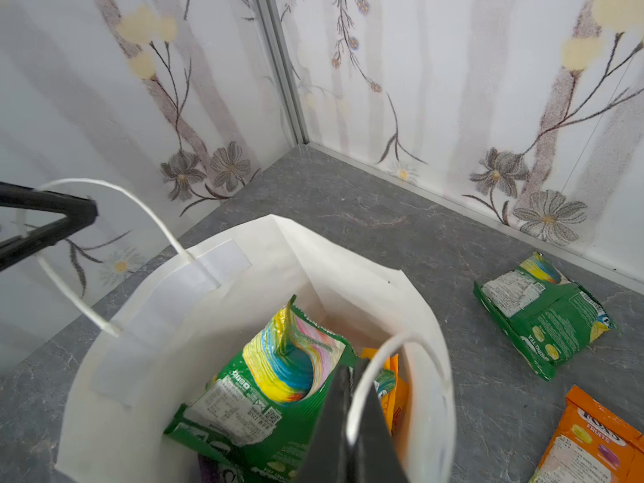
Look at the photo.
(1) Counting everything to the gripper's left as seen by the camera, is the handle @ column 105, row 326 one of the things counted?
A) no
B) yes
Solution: B
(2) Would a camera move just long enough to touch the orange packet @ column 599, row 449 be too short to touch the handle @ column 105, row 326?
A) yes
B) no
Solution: B
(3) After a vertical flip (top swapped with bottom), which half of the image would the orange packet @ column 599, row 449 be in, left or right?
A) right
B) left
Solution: A
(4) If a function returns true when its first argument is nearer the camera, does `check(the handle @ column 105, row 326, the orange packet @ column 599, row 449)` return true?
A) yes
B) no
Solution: A
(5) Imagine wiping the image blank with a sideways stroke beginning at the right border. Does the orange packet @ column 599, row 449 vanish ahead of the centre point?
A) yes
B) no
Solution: A
